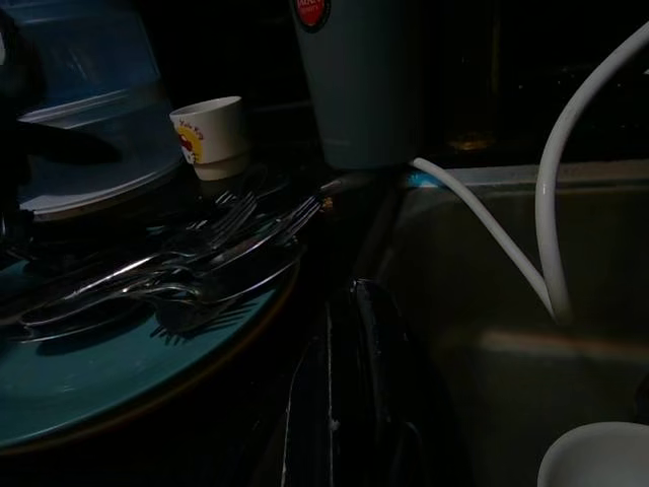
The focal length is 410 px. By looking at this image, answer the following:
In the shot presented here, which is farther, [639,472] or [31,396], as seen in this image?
[639,472]

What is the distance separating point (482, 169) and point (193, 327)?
12.58 inches

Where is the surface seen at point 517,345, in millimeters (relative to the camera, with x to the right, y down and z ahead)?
(204, 114, 426)

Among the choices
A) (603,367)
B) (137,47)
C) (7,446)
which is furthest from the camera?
(137,47)

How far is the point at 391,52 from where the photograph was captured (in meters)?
0.356

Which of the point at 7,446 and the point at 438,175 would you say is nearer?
the point at 7,446

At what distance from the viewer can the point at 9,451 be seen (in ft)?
0.483

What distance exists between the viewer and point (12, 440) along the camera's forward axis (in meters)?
0.146

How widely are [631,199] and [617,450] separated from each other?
0.206 metres

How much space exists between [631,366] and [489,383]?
13.4cm

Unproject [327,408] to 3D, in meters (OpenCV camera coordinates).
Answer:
(0.001, 0.028, 0.066)

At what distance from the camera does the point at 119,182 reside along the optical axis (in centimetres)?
47.2

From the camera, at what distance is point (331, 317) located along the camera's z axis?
0.085 m

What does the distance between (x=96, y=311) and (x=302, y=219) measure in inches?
4.92

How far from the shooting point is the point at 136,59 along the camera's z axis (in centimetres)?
48.2

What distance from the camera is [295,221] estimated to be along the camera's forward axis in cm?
24.6

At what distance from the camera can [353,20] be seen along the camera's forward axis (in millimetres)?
341

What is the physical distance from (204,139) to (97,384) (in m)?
0.319

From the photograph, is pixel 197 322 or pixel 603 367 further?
pixel 603 367

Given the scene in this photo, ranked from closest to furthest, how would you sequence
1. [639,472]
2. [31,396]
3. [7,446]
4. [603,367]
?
[7,446], [31,396], [639,472], [603,367]

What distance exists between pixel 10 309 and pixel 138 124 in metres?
0.309

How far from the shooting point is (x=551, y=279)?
24.1 cm

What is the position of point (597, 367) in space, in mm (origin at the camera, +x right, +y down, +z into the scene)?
(268, 128, 396)
